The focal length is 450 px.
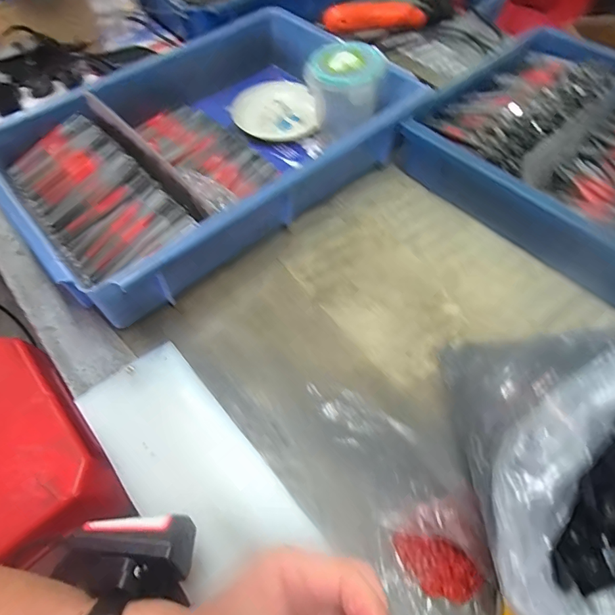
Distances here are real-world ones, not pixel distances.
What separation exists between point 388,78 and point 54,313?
1.428 feet

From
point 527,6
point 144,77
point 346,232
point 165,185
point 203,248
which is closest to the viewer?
point 203,248

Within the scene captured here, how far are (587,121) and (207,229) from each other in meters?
0.427

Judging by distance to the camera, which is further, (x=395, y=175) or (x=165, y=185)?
(x=395, y=175)

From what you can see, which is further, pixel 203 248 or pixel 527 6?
pixel 527 6

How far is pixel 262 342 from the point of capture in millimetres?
414

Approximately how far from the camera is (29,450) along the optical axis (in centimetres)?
52.3

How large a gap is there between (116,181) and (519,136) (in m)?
0.406

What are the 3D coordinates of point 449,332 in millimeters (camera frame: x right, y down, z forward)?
(132, 23, 424)

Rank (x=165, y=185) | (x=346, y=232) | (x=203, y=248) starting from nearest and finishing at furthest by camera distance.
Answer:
(x=203, y=248) → (x=165, y=185) → (x=346, y=232)

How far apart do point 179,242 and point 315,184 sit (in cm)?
15.7

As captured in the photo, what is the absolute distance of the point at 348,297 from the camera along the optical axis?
0.446 metres

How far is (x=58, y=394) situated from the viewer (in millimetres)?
551

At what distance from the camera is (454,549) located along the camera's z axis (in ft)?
1.020

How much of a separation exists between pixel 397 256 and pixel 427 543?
10.60 inches

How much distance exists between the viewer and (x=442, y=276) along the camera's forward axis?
0.458 metres

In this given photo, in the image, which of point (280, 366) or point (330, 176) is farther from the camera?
point (330, 176)

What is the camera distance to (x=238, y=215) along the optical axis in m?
0.400

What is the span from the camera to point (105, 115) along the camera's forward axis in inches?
19.60

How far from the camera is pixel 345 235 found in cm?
48.7

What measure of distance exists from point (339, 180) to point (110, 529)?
1.274ft

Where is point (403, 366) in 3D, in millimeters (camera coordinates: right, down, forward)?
(86, 53, 404)

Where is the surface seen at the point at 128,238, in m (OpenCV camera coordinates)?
(-0.165, -0.064, 0.402)
